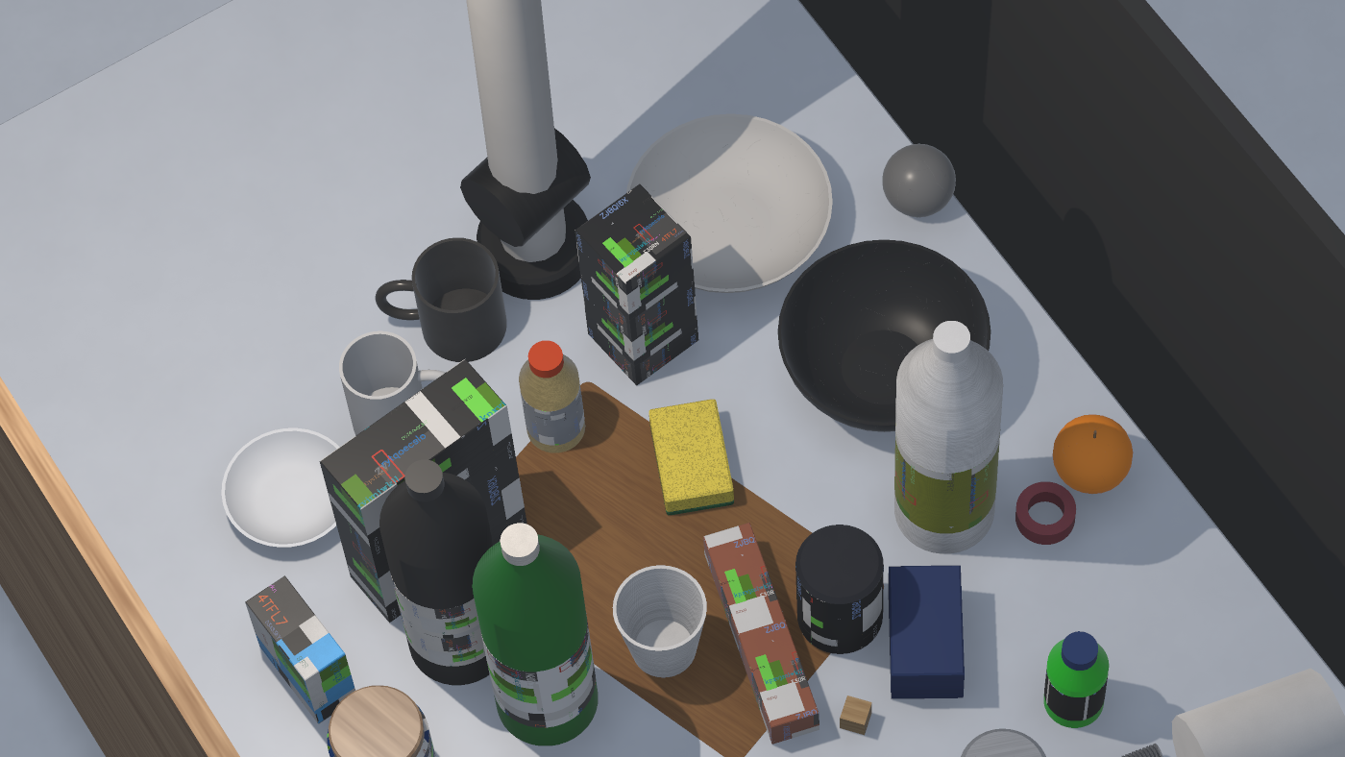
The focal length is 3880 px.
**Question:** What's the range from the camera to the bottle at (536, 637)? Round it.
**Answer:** around 3.1 metres

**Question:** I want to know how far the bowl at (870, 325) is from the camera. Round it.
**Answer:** around 3.5 metres

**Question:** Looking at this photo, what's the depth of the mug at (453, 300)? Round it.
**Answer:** around 3.5 metres

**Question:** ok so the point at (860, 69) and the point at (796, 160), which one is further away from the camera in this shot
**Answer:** the point at (860, 69)

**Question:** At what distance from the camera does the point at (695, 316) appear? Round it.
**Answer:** around 3.5 metres

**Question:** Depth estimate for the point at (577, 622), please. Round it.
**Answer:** around 3.1 metres

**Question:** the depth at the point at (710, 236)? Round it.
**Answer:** around 3.5 metres

